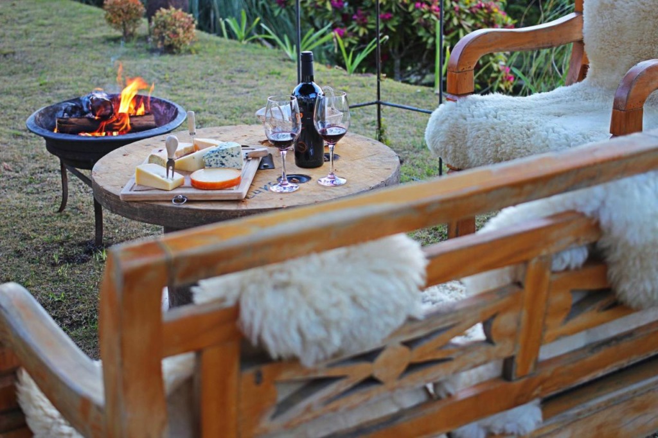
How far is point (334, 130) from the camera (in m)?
1.842
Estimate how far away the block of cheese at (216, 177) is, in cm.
177.2
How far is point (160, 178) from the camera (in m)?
1.778
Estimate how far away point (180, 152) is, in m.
1.966
